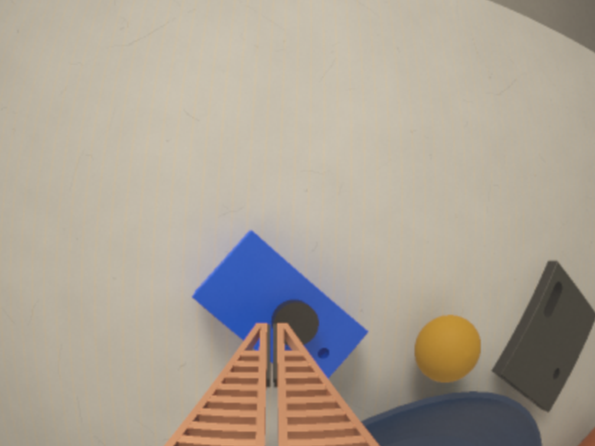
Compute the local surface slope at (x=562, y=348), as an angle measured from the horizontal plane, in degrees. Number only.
0
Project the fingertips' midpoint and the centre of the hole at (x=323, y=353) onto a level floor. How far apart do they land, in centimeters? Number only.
4
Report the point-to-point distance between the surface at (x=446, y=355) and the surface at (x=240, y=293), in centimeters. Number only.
11
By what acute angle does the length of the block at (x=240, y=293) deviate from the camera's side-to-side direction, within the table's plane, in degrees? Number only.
41
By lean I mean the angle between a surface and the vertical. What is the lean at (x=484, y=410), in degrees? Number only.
59
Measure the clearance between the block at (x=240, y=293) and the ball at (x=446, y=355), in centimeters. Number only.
3
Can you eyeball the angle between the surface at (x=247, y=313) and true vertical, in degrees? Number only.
90
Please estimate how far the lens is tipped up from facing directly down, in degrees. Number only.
12
